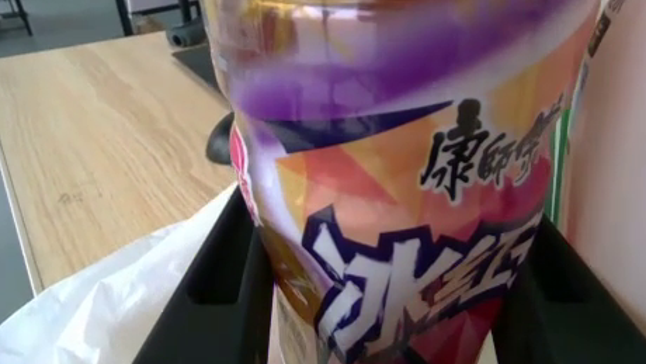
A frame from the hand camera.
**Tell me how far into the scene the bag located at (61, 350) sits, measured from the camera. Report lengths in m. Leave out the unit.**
0.139

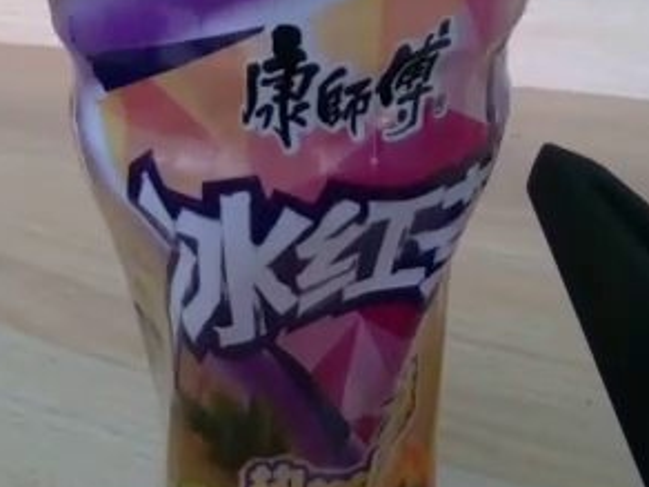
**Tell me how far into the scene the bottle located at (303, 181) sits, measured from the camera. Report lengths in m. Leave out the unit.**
0.081

